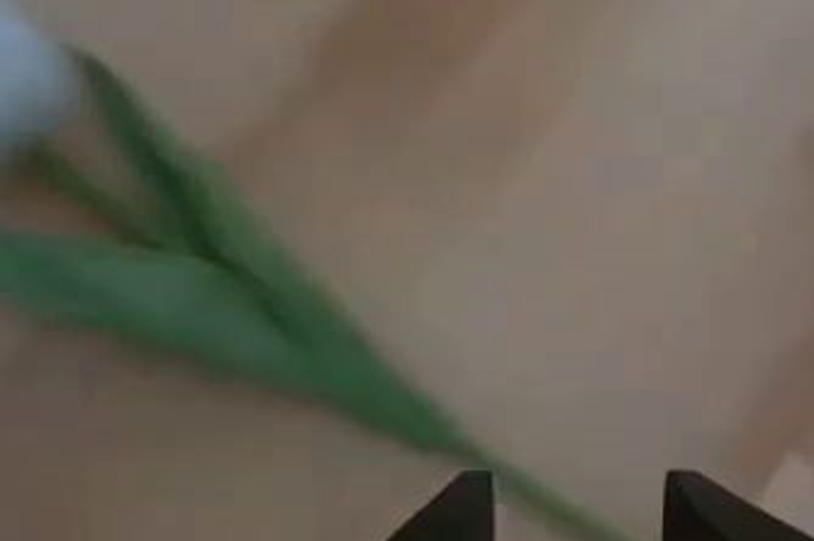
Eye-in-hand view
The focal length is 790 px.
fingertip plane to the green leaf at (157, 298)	4.9 centimeters
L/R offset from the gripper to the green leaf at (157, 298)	7.8 centimeters left
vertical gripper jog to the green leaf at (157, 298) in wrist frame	1.6 centimeters up
